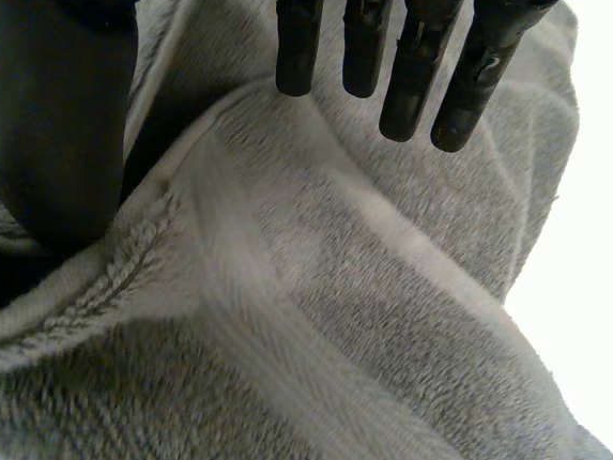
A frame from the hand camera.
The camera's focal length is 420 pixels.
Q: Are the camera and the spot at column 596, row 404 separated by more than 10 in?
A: yes
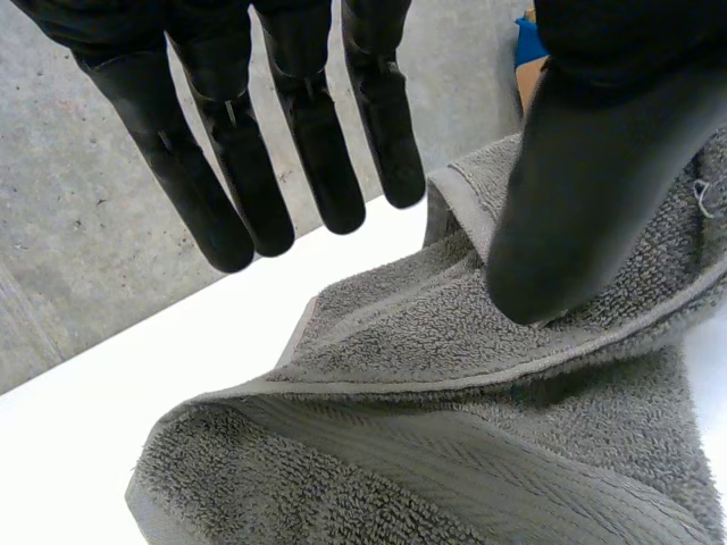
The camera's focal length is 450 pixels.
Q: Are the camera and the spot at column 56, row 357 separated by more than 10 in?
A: yes
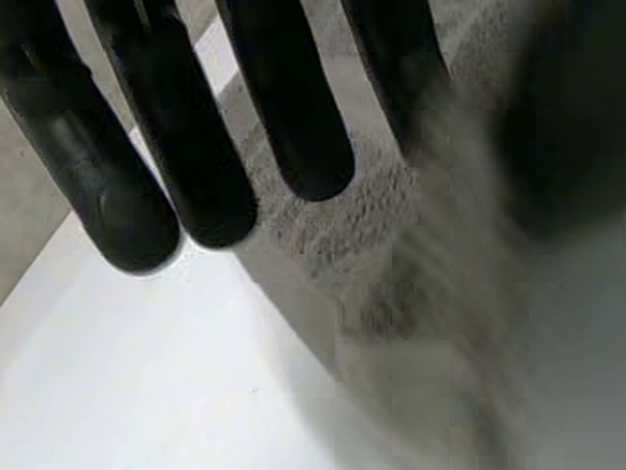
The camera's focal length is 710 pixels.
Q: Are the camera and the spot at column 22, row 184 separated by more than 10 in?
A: yes
